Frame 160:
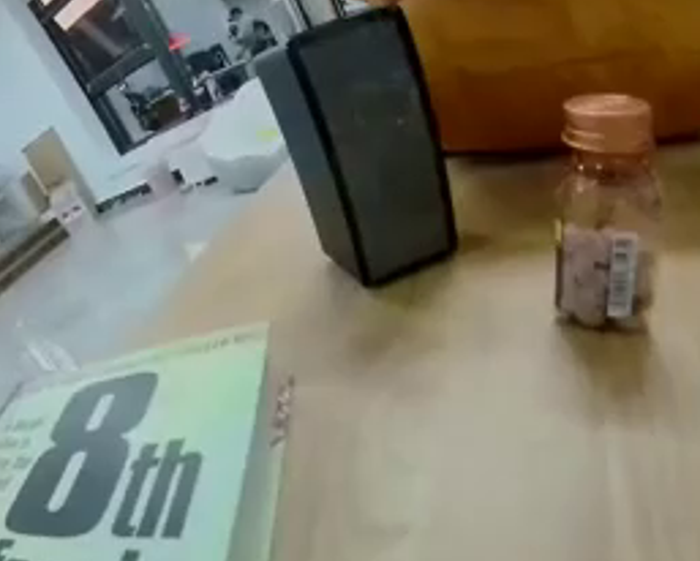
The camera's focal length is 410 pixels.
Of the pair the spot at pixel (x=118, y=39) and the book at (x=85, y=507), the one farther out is the spot at pixel (x=118, y=39).
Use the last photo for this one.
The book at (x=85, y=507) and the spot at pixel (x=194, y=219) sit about 2.3 meters from each other.
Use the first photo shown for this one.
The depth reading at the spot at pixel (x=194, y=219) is 2.2 meters.
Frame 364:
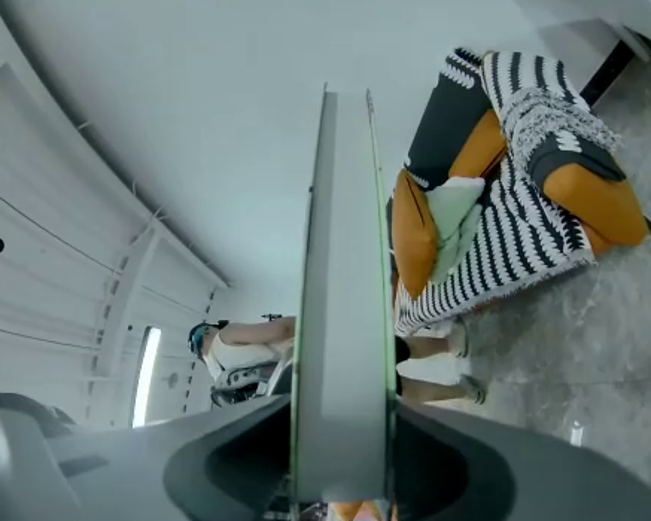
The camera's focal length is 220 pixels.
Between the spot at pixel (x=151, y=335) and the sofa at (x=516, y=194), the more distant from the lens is the spot at pixel (x=151, y=335).
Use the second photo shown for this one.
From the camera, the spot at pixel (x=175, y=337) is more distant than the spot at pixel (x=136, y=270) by 0.9 meters.
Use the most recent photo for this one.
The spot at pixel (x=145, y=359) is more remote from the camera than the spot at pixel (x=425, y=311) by 0.6 meters.
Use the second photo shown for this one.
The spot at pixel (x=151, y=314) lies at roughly 2.2 meters from the camera.
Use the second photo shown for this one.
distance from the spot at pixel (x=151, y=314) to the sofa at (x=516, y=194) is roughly 3.2 meters
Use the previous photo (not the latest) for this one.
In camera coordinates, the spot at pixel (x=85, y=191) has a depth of 3.5 meters.
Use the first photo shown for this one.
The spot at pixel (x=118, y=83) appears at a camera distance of 3.3 meters.
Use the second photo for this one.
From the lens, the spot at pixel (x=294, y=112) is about 1.0 meters away.
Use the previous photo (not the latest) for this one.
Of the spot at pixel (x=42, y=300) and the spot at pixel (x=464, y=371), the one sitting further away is the spot at pixel (x=42, y=300).
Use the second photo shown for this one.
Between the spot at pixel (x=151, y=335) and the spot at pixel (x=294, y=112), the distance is 2.2 meters.
